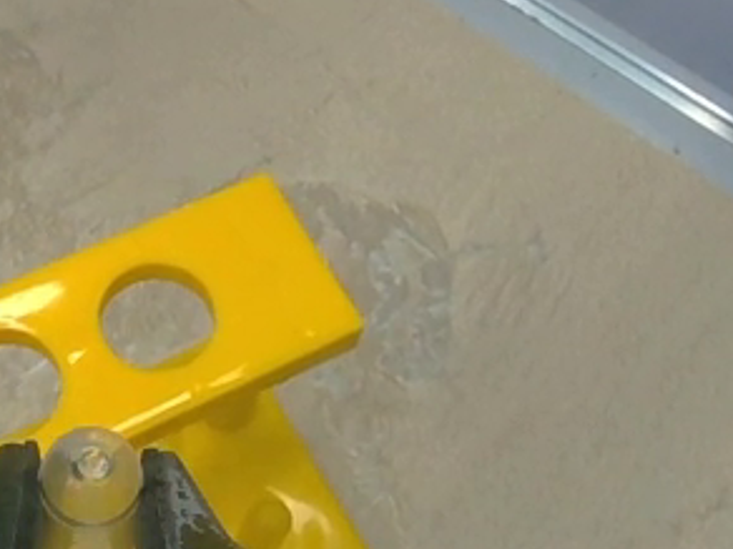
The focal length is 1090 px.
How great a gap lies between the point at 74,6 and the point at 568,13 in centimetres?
18.0

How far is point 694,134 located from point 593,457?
0.460ft

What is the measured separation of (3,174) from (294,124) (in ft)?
0.300

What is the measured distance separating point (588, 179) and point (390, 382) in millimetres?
95

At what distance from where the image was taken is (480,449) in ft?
0.994

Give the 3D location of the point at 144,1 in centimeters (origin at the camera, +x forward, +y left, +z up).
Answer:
(35.3, 7.3, 9.1)

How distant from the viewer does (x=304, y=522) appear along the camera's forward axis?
0.875 ft

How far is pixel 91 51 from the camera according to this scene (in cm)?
33.9

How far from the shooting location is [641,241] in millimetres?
344

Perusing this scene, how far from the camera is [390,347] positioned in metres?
0.312

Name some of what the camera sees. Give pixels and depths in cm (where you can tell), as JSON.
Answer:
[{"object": "yellow rack", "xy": [277, 261], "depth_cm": 21.0}, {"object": "thin clear tube", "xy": [89, 475]}]

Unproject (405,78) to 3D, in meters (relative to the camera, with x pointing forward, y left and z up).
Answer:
(0.357, -0.011, 0.063)

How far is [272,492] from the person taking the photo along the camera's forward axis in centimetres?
26.7

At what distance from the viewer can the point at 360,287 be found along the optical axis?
1.046ft

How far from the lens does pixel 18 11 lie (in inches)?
13.45

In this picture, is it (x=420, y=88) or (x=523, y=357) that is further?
(x=420, y=88)

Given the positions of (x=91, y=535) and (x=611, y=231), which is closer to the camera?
(x=91, y=535)

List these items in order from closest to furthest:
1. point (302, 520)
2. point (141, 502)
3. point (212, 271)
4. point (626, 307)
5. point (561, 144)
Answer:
point (141, 502), point (212, 271), point (302, 520), point (626, 307), point (561, 144)
